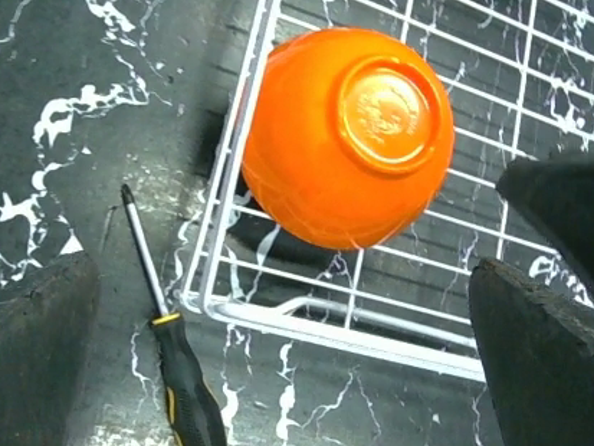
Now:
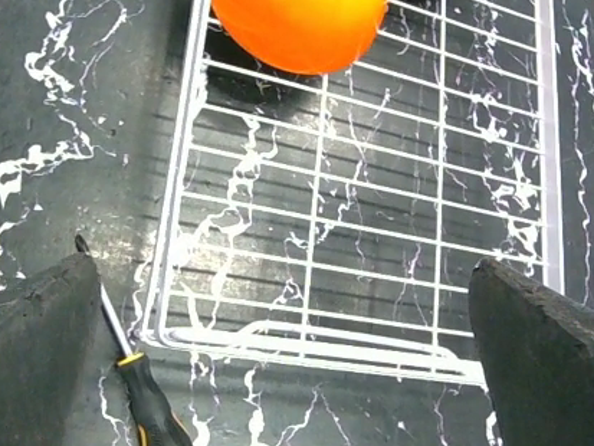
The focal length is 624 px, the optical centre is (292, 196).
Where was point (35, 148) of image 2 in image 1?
[88, 89]
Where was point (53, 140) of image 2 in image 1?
[108, 81]
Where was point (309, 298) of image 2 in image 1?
[356, 277]
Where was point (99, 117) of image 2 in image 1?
[158, 62]
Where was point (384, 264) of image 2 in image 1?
[438, 249]
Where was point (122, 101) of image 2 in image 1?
[183, 48]
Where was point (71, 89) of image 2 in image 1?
[131, 30]
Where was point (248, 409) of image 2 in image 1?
[280, 383]
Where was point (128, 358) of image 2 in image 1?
[164, 318]
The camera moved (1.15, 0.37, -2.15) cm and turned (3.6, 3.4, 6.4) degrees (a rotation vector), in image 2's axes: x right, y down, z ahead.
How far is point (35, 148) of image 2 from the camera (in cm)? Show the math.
Match in image 1: (88, 89)
Lens distortion: small
With the camera's turn undone = (88, 89) rotated by (-3.6, -3.4, -6.4) degrees = (39, 153)
Parallax in y = 153 - 148 = 5 px, too small to triangulate
Depth ≈ 35.3 cm
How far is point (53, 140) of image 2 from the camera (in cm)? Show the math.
Match in image 1: (108, 81)
Lens distortion: small
With the camera's turn undone = (108, 81) rotated by (-3.6, -3.4, -6.4) degrees = (59, 143)
Parallax in x = 59 - 53 = 6 px, too small to triangulate
Depth ≈ 35.8 cm
